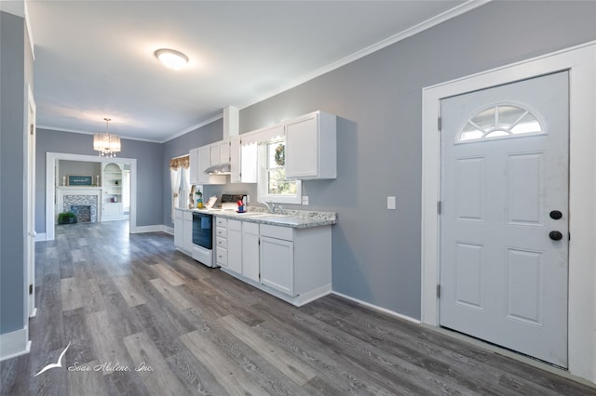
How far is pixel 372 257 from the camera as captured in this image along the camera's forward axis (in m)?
2.89

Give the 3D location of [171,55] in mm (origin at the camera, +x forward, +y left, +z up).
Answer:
(2994, 1410, 1597)

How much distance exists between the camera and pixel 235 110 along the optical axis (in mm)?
4914

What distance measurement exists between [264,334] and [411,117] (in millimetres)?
2429

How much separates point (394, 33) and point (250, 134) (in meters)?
2.34

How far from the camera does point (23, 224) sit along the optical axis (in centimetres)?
212

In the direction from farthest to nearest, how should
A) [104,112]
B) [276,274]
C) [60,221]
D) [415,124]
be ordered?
1. [60,221]
2. [104,112]
3. [276,274]
4. [415,124]

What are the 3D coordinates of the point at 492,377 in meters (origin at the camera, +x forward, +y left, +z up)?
(1.79, -1.29, -1.20)

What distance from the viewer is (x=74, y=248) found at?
568 cm

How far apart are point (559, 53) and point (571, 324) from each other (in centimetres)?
185

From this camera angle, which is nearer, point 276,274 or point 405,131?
point 405,131

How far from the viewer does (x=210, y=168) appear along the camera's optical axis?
499 centimetres

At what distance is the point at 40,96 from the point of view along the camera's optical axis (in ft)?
14.4

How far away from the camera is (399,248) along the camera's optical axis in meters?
2.68

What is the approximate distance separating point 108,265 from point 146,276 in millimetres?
1097

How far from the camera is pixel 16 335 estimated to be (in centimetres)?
204

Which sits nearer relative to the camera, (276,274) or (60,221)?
(276,274)

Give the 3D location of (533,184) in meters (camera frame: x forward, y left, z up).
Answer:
(1.95, -1.71, 0.10)

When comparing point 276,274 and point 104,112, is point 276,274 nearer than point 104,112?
Yes

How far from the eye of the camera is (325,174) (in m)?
3.14

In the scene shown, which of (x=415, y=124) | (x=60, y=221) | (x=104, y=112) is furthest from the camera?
(x=60, y=221)

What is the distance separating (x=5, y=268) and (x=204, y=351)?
163cm

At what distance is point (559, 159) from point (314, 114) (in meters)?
2.17
